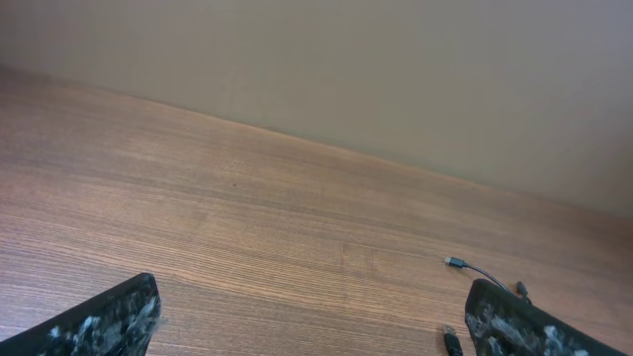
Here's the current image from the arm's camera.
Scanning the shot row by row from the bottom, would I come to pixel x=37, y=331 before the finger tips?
yes
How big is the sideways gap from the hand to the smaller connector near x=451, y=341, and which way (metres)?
right by 0.129 meters
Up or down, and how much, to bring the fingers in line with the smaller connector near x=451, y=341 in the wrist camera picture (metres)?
down by 0.202 meters
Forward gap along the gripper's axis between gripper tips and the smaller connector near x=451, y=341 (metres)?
0.135 meters
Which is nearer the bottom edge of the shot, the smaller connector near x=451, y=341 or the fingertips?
the smaller connector near x=451, y=341
